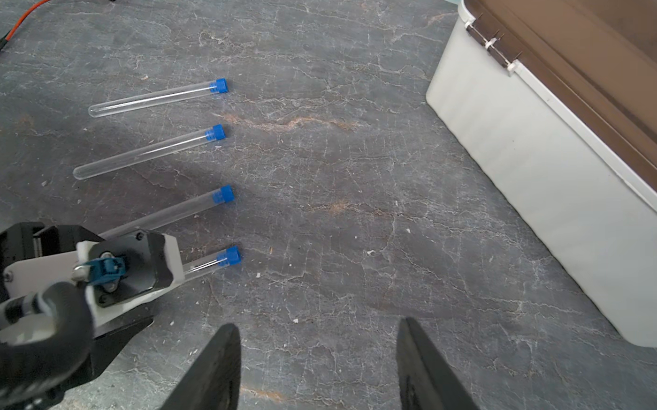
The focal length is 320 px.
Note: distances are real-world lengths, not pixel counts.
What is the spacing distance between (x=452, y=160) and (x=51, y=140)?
0.469m

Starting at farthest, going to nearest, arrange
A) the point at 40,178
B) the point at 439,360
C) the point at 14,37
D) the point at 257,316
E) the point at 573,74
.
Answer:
the point at 14,37
the point at 40,178
the point at 257,316
the point at 573,74
the point at 439,360

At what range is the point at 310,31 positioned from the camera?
437mm

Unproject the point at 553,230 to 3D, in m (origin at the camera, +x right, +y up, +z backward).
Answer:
(0.218, -0.022, -0.322)

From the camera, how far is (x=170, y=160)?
1.146ft

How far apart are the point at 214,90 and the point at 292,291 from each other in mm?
248

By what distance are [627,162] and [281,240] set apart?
0.285 meters

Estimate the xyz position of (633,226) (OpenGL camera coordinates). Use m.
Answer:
(0.228, -0.014, -0.250)

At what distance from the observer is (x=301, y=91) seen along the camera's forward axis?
399 millimetres

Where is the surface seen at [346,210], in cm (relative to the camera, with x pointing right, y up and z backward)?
(1.8, -0.4, -34.6)

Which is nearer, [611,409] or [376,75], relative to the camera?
[611,409]

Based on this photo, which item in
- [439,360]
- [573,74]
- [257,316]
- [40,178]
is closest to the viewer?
[439,360]

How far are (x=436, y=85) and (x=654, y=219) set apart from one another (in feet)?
0.717

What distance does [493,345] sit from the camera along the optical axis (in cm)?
31.4

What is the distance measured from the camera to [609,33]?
0.703 feet

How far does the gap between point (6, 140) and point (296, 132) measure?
0.333 meters

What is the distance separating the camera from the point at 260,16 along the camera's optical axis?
1.447 ft

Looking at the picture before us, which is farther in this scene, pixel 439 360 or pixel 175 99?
pixel 175 99

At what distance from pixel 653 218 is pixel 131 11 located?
2.020ft

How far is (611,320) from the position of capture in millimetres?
317

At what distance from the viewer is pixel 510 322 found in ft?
1.059

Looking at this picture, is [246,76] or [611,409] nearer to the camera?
[611,409]

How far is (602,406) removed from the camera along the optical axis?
0.305 metres
